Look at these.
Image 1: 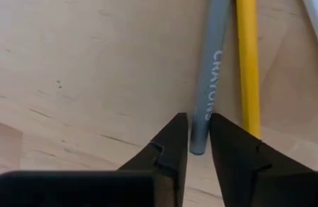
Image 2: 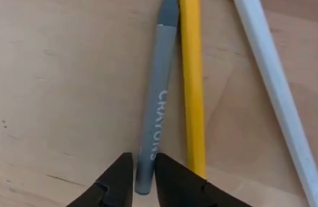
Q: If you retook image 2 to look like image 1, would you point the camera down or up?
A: down
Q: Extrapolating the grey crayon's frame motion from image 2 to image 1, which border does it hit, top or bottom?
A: top
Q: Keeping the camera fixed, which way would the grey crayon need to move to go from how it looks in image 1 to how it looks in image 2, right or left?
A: left
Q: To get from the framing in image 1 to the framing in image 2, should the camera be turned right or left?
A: right
